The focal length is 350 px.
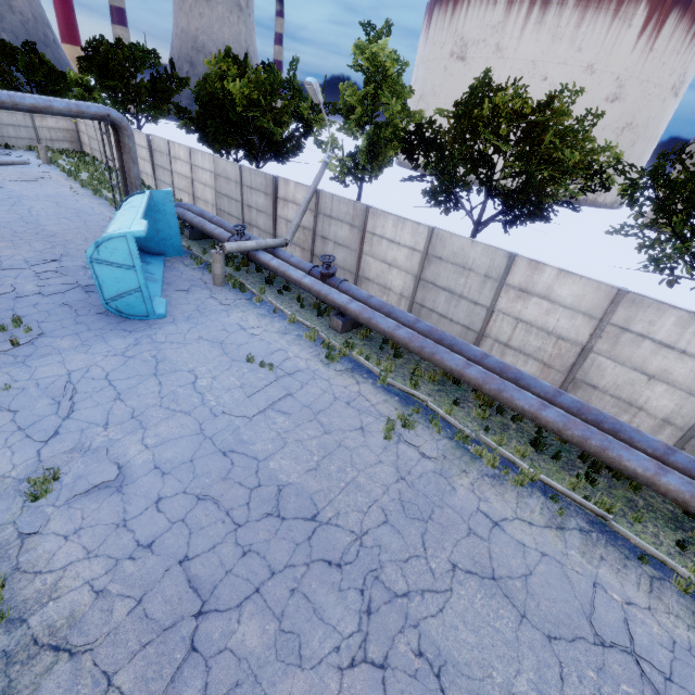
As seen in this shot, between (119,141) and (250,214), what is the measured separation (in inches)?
250

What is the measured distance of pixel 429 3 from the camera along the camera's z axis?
238 ft

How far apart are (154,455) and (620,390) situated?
11.8m

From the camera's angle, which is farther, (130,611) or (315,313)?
(315,313)

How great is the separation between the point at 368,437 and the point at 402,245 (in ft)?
25.1

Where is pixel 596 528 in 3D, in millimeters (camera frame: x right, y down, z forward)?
(5155, 3740, 7188)

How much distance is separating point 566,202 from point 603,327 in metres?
7.89

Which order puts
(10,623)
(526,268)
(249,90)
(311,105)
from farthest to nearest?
(311,105), (249,90), (526,268), (10,623)

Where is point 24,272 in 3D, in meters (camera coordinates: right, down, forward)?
(-11.77, -2.75, 12.66)

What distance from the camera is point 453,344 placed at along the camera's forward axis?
10.4 metres

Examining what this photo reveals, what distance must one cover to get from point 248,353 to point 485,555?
7812mm

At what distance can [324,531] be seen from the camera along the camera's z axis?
6.27 metres

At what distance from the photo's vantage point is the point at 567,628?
555cm

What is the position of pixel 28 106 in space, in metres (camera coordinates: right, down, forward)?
(-11.89, -8.98, 12.97)

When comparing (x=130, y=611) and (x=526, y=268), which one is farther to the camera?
(x=526, y=268)

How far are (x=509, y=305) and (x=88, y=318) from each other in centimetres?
1317

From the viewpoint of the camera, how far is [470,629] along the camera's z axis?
5.34 meters

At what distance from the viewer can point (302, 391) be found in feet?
30.9

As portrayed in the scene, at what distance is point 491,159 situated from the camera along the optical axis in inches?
552

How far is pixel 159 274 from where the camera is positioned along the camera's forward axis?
13805 mm

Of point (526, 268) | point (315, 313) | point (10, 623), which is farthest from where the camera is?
point (315, 313)

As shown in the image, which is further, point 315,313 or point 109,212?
point 109,212

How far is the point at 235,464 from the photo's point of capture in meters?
7.18
